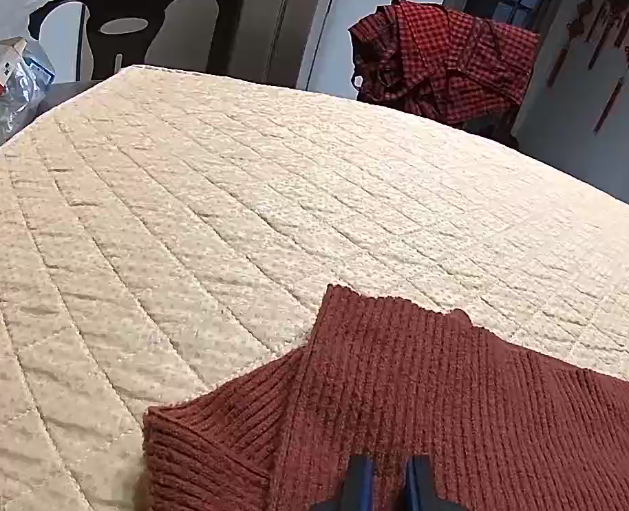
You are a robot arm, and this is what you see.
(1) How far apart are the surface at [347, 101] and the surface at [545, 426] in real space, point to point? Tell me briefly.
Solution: 452 millimeters or so.
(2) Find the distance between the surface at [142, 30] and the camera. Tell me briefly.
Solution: Looks like 590 millimeters.
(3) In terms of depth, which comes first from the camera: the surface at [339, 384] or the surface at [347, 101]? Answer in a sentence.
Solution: The surface at [339, 384] is in front.
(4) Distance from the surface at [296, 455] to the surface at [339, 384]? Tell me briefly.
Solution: roughly 31 millimeters
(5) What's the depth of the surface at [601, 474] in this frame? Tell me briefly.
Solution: 118 millimeters or so.
